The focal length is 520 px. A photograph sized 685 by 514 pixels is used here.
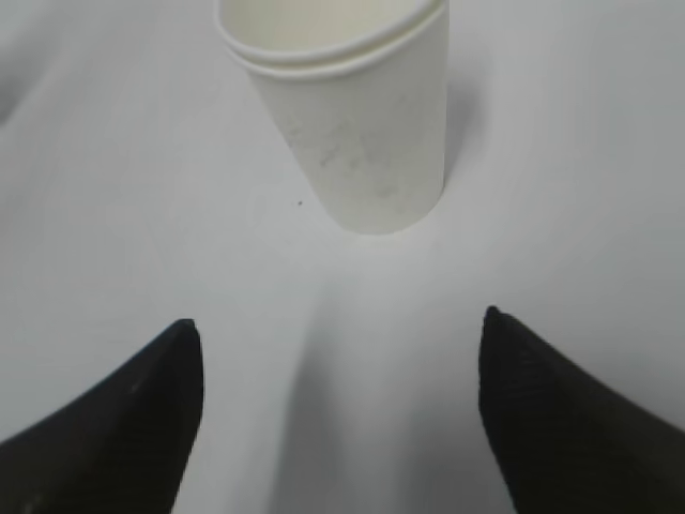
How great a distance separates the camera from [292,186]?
0.776 ft

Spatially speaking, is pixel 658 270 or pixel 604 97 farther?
pixel 604 97

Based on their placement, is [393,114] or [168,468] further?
[393,114]

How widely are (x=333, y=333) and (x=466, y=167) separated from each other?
3.57 inches

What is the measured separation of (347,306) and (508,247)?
0.205 ft

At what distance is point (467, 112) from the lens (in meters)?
0.240

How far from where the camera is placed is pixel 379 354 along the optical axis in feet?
0.581

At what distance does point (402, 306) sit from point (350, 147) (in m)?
0.061

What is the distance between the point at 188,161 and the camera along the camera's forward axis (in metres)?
0.265

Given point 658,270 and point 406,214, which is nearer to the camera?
point 658,270

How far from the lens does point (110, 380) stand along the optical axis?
9.0 cm

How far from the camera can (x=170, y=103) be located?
0.987 feet

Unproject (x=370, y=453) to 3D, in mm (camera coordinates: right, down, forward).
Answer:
(8, 65, 158)

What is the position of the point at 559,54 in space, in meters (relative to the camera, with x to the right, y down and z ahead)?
(0.101, -0.087, 0.251)

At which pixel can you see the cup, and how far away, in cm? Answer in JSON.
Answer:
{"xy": [369, 139], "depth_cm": 16.0}

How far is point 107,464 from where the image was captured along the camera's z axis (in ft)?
0.247

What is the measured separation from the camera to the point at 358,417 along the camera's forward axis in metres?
0.166
